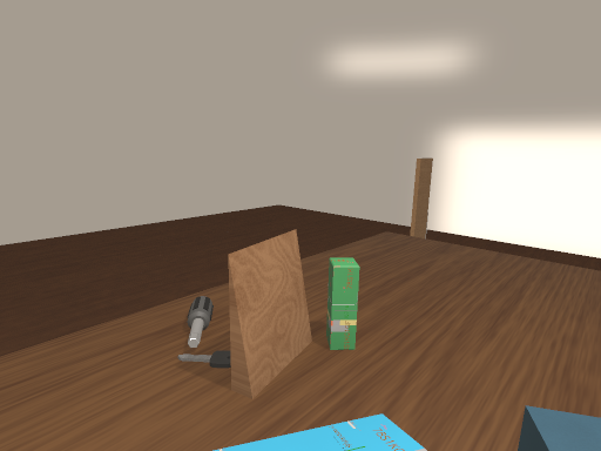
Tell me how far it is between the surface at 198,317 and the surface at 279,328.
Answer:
9.3 centimetres.
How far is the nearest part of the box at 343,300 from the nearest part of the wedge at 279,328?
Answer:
1.4 centimetres.
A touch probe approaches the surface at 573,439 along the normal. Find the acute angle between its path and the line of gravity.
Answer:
0°.
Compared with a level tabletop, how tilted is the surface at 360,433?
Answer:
17°.
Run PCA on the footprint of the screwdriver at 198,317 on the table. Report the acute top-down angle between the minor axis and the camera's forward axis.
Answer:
81°.
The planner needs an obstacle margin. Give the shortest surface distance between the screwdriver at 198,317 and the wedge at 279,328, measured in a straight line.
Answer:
5.3 centimetres.
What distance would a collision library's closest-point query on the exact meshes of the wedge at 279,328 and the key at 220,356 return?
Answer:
1.9 centimetres.
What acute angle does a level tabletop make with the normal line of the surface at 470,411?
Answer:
90°.
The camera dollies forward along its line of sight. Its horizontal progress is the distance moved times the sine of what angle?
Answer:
78°.
